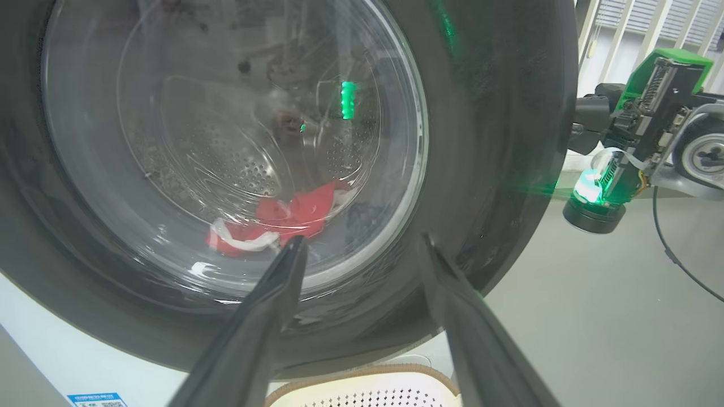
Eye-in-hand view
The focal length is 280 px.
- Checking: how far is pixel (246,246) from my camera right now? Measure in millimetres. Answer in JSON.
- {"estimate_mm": 340}
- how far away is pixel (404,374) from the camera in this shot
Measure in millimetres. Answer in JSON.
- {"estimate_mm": 430}
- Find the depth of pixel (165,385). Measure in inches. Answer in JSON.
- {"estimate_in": 14.8}
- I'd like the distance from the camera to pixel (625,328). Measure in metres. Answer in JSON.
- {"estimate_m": 0.704}
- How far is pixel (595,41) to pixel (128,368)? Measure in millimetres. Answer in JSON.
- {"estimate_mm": 2054}
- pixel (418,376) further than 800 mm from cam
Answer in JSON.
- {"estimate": false}
